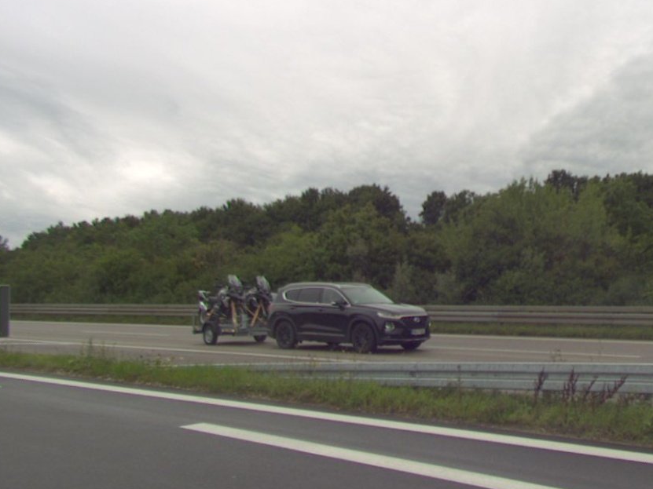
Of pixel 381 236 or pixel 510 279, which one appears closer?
pixel 510 279

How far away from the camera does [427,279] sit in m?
31.2

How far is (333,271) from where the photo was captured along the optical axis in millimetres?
34263

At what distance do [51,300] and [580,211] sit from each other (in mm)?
36011

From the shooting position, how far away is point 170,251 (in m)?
55.1

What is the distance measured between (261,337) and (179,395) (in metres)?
9.40

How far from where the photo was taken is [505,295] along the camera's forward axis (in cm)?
2761

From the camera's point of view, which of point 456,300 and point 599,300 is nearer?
point 599,300

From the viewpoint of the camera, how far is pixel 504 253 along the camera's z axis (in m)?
29.3

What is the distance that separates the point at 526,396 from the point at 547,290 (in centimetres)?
1857

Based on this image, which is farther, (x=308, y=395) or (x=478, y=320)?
(x=478, y=320)

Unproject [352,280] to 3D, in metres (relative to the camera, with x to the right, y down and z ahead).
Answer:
(1.19, 1.53, 33.94)

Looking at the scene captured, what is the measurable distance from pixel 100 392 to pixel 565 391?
7466mm

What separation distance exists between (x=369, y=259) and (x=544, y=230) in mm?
7670

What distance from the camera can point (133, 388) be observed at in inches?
522

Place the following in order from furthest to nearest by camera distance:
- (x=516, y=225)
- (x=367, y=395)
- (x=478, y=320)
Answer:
(x=516, y=225)
(x=478, y=320)
(x=367, y=395)

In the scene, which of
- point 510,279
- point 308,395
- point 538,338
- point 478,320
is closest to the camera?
point 308,395

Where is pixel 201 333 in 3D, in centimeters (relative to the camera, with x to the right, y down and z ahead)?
(-357, 255, 2385)

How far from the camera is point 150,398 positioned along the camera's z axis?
1141 centimetres

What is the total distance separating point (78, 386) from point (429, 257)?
2032 centimetres

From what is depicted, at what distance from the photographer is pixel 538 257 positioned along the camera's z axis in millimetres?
27102

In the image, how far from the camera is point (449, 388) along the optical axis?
30.6 ft

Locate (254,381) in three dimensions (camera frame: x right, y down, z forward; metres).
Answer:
(-1.00, 1.92, 11.46)
